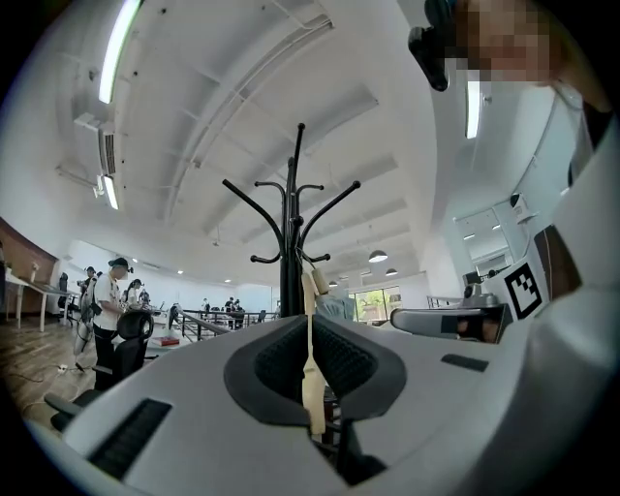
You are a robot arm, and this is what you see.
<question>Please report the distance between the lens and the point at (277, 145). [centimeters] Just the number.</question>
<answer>212.3</answer>
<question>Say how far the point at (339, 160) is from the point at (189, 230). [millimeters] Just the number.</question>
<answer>4506</answer>
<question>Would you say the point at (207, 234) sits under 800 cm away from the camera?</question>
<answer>yes</answer>
